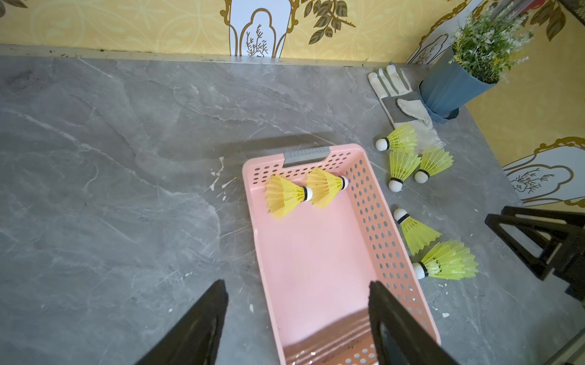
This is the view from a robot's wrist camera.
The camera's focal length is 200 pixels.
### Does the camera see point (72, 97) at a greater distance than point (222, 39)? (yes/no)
no

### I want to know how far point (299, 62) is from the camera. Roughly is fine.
51 cm

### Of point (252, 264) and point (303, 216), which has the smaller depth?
point (252, 264)

